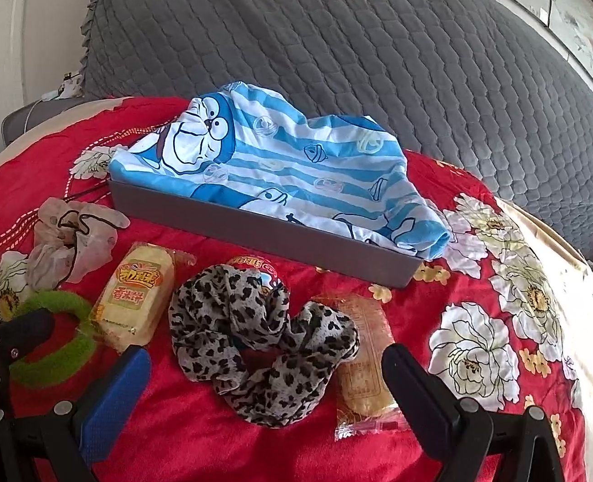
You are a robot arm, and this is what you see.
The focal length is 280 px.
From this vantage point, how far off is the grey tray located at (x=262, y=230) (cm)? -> 22.6
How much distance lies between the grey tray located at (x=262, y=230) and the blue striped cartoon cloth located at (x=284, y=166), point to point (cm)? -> 16.0
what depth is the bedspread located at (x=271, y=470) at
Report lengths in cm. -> 10.8
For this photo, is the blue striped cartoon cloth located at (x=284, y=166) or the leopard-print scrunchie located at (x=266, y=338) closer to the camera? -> leopard-print scrunchie
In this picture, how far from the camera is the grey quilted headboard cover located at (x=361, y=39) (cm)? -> 49.5
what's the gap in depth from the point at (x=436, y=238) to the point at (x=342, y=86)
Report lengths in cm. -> 35.8
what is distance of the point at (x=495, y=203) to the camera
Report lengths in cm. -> 42.7
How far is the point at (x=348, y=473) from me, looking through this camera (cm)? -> 11.0
